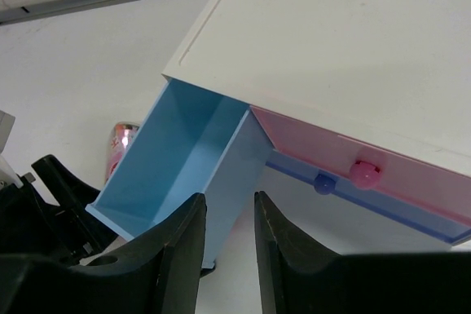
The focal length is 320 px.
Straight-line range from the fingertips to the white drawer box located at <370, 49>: 12.1 cm.
